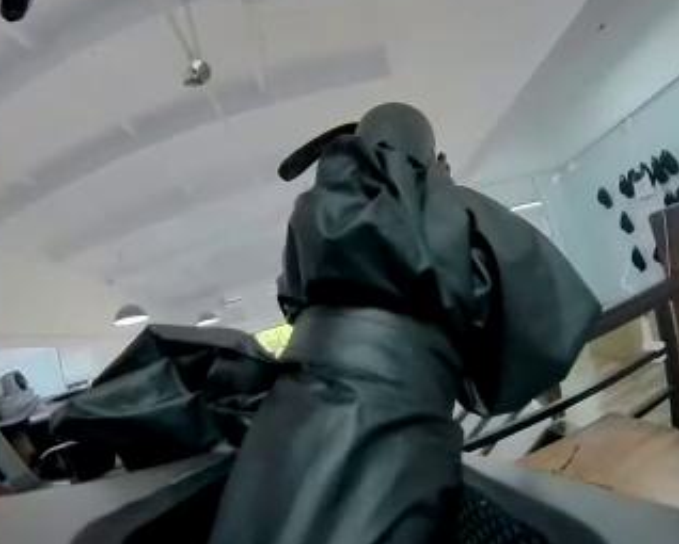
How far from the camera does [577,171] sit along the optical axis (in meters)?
3.120

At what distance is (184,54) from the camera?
2.122 metres

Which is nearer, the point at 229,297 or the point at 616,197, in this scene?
the point at 616,197

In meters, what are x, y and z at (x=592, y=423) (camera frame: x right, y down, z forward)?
(0.737, 0.437, 0.737)

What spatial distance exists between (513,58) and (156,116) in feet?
9.456

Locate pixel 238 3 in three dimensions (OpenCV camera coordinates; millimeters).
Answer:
(-712, -1887, 1849)

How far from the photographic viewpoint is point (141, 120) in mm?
2591

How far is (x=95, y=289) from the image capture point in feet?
15.385

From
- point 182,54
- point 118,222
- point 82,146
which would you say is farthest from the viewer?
point 118,222

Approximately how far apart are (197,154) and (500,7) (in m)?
3.158

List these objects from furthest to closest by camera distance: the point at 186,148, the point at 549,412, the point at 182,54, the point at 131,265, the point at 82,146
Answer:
the point at 131,265 → the point at 186,148 → the point at 82,146 → the point at 182,54 → the point at 549,412

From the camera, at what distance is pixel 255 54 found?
2388mm

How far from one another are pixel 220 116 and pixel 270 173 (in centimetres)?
139.7

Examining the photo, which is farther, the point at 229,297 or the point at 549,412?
the point at 229,297

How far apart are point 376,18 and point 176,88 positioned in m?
1.799

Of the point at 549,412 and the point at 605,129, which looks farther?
the point at 605,129

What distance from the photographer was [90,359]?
15.916ft

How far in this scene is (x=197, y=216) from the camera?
14.278 ft

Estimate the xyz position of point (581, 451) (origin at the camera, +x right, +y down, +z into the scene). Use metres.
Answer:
(0.606, 0.445, 0.624)

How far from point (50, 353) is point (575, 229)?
8047 millimetres

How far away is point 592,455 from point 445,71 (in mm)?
2422

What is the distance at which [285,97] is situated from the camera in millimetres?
3016

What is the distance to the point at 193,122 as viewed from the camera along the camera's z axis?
288.2 cm
